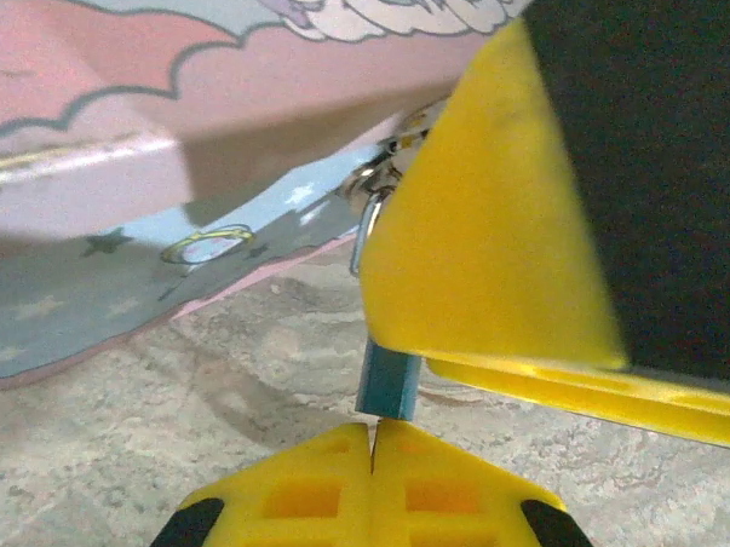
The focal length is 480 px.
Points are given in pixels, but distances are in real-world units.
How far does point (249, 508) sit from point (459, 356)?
36 mm

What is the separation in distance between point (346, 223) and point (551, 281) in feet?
0.301

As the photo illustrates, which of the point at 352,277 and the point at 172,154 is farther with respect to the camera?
the point at 352,277

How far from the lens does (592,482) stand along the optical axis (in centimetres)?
15.3

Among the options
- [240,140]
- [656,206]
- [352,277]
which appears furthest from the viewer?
[352,277]

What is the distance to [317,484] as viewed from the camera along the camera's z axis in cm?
7.1

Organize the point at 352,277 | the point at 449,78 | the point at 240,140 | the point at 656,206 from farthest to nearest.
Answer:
the point at 352,277 > the point at 449,78 > the point at 240,140 > the point at 656,206

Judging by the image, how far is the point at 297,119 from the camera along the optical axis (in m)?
0.061

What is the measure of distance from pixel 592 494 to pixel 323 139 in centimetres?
14.4

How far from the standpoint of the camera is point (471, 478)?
70mm

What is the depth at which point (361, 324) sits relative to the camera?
13.8cm

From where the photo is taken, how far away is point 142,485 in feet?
0.319

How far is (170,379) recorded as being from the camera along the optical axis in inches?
4.27

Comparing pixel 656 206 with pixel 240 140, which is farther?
pixel 240 140

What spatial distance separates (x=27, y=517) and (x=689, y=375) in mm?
108

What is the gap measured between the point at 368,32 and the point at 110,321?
7.2 cm

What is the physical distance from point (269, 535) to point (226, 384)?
6.0 centimetres

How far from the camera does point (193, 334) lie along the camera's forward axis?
115 mm

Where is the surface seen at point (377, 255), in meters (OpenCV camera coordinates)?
(0.002, -0.002, 0.065)

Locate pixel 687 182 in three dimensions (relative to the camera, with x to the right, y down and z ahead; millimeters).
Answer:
(25, -7, 36)

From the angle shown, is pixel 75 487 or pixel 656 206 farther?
pixel 75 487

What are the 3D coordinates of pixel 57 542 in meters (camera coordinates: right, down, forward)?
(-0.057, 0.050, 0.087)

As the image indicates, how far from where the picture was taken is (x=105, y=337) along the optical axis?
99 mm
